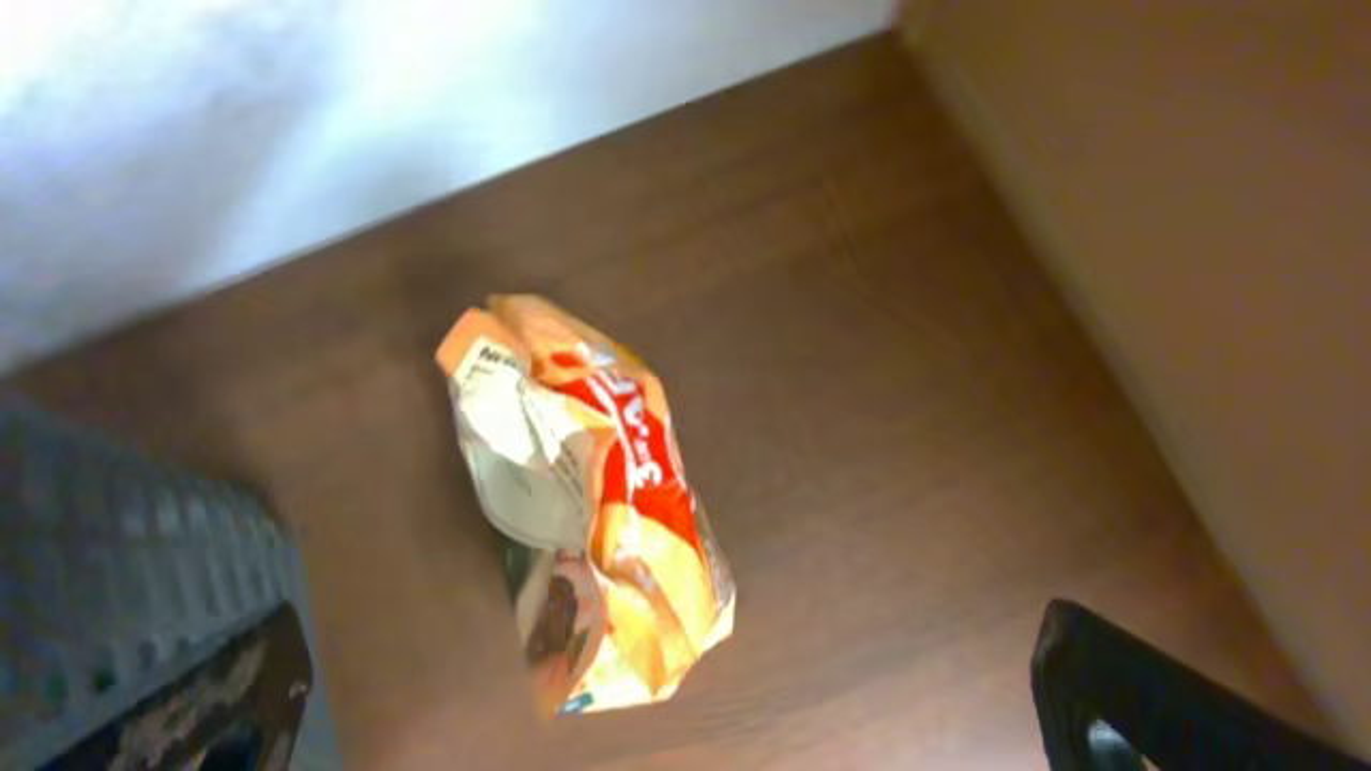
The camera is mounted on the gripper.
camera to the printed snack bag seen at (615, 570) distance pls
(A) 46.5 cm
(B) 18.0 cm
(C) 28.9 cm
C
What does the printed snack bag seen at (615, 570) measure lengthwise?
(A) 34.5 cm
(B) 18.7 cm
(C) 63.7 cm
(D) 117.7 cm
B
